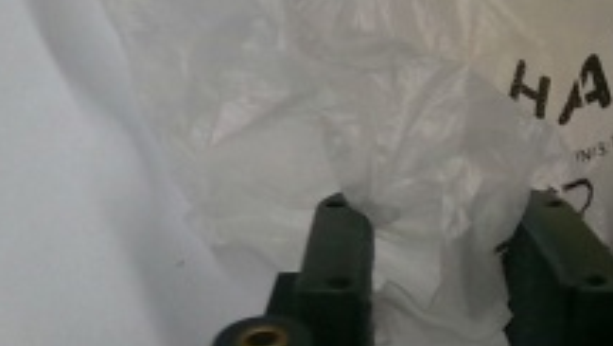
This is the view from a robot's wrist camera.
From where the picture was taken, pixel (407, 279) is about 99 mm away.
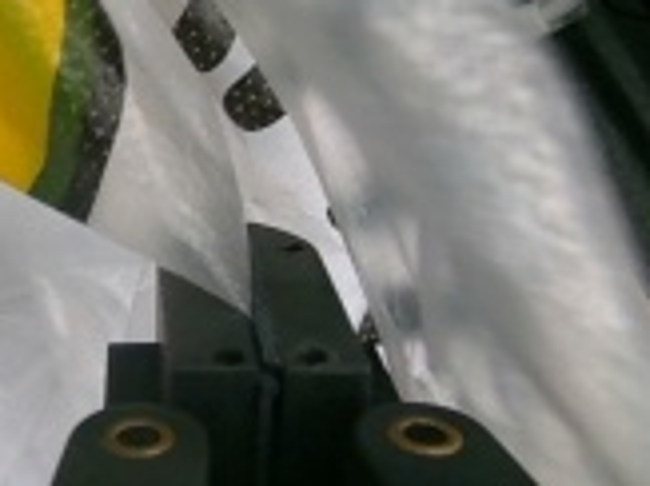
From where the picture was taken, pixel (161, 444) is about 69 mm away.
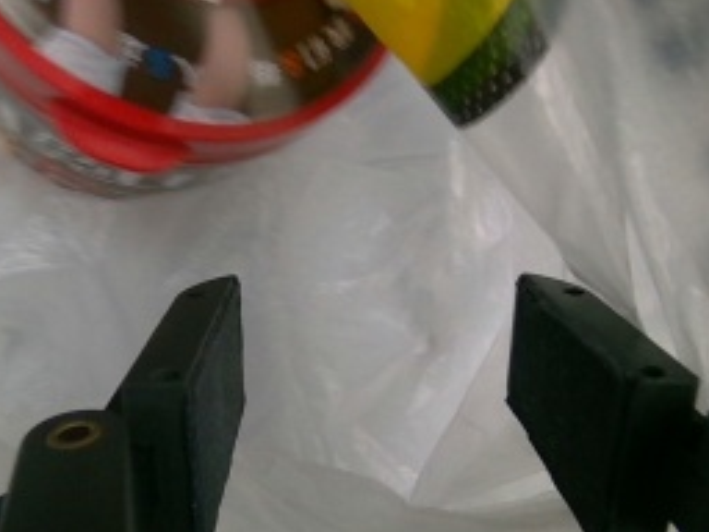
From where the picture was taken, pixel (386, 187) is about 171 mm away.
